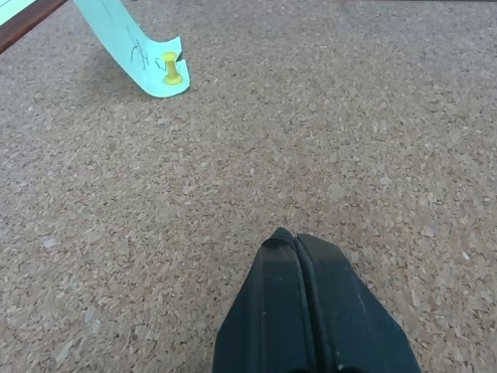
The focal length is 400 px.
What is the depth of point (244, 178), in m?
0.129
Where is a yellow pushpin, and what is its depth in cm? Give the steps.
Position in the image: (173, 78)
Edge pixels: (170, 53), (174, 85)
Apparent size = √((174 − 170)² + (85 − 53)²) = 32 px
True size ≈ 1.4 cm
Depth = focal length × true size ÷ apparent size = 400 × 1.4 ÷ 32 = 17.5 cm
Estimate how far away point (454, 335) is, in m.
0.092
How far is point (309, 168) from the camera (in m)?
0.130
